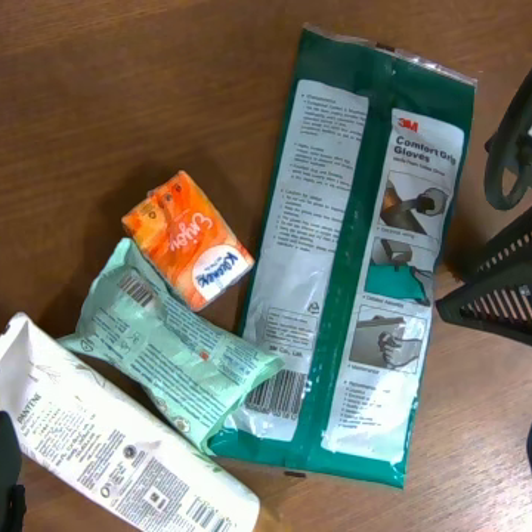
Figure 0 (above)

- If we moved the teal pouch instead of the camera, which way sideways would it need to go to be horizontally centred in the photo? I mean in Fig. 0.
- Left
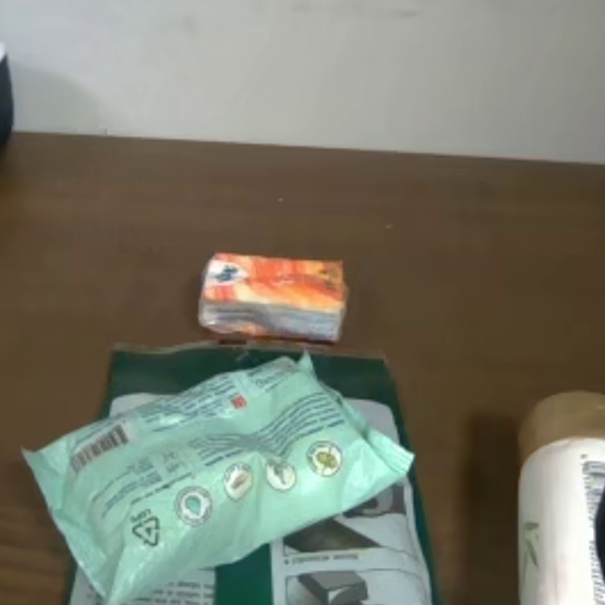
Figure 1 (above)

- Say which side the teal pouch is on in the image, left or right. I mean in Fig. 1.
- Left
